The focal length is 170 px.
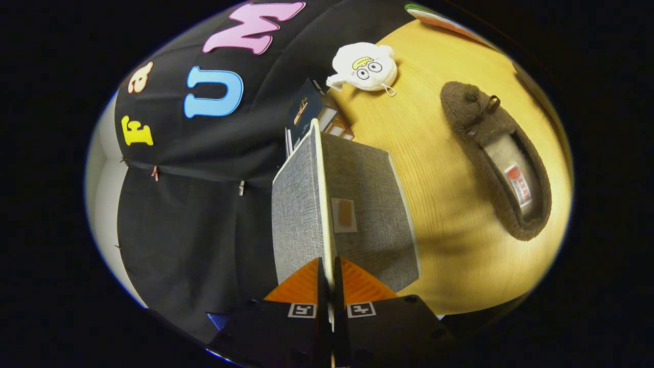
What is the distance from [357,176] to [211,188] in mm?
1070

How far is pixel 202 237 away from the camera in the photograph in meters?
0.733

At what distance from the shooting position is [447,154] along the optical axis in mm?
213

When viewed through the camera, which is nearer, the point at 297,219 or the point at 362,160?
the point at 297,219

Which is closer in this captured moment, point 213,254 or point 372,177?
point 372,177

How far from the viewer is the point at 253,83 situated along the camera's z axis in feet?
1.682

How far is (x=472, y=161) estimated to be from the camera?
17.6 centimetres

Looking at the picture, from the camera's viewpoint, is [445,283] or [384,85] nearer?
[445,283]

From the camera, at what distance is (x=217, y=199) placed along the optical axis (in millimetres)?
896

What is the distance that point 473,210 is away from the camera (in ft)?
0.563

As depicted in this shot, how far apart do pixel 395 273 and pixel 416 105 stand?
33.6 cm

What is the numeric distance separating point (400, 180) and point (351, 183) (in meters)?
0.137

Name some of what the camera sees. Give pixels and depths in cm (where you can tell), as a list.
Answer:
- wooden table (449, 169): 21.0 cm
- white plush toy (364, 66): 25.6 cm
- brown fuzzy shoe (498, 158)
- grey fabric storage box (373, 204): 21.3 cm

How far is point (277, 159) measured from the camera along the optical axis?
3.384 feet

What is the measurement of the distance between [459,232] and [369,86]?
0.365 metres

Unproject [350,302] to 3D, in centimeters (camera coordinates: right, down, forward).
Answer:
(1.0, 7.2, 7.3)

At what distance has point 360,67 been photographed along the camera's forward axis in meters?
0.261

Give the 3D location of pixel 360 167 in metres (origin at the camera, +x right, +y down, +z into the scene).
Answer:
(0.040, -0.037, 0.229)
